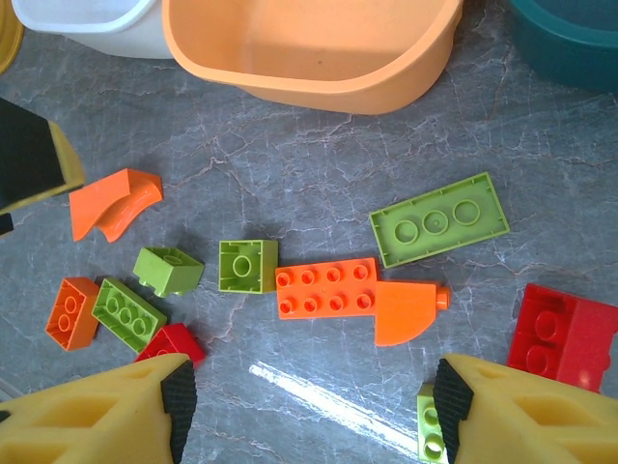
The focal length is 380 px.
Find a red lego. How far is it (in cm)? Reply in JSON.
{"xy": [565, 333], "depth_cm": 15.1}
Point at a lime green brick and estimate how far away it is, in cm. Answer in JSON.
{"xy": [247, 261], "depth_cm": 23.8}
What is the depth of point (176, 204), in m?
0.283
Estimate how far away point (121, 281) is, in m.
0.301
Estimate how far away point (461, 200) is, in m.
0.193
